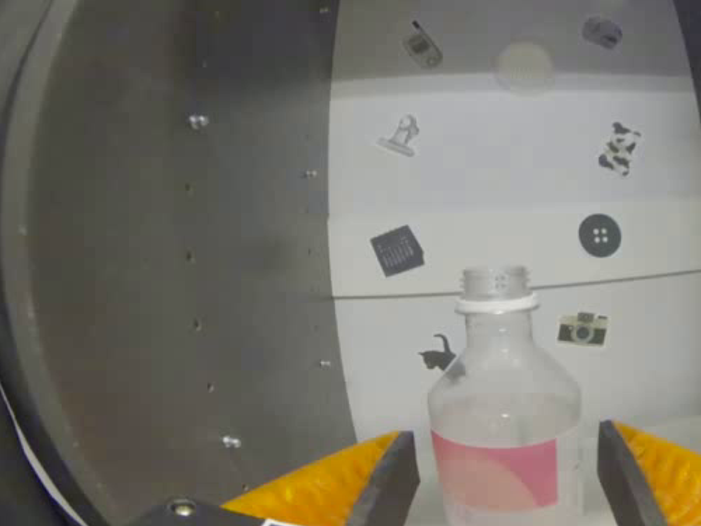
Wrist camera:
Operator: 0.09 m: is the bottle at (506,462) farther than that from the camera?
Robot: Yes
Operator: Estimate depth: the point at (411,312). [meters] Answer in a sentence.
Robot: The camera is separated from the point at (411,312) by 0.408 m.
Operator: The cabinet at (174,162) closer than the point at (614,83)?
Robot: Yes
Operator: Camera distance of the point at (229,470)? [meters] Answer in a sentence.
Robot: From the viewpoint of this photo, the point at (229,470) is 0.208 m away.
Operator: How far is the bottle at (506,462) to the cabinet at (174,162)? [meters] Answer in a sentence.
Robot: The direct distance between the bottle at (506,462) and the cabinet at (174,162) works out to 0.196 m.
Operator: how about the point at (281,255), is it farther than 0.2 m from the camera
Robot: Yes
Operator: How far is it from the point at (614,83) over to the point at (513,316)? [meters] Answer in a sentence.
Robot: The Euclidean distance from the point at (614,83) to the point at (513,316) measures 0.355 m.
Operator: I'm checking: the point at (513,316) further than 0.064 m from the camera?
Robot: Yes
